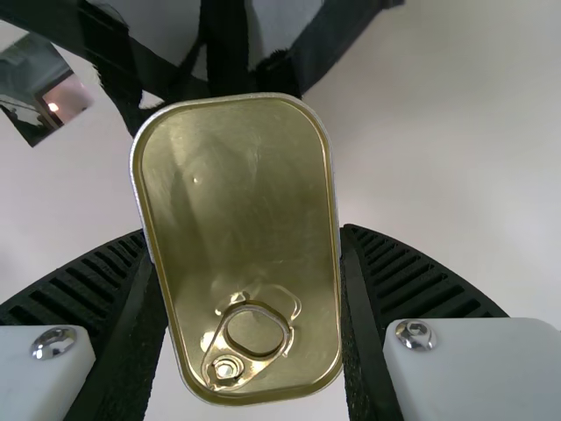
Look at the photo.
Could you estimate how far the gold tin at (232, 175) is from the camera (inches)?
Approx. 3.9 inches

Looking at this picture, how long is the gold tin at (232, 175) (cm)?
Approx. 9.3 centimeters

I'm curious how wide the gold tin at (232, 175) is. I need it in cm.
Approx. 5.4 centimeters

